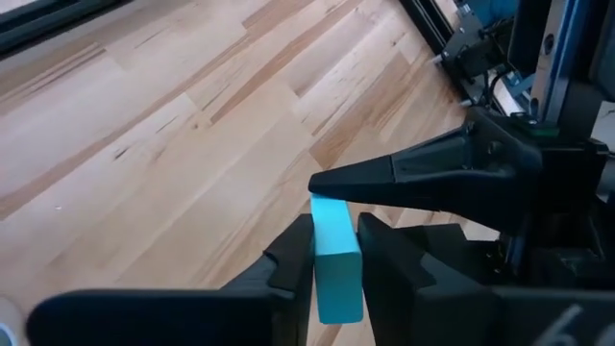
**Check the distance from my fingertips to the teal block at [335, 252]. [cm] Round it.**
Something like 2 centimeters.

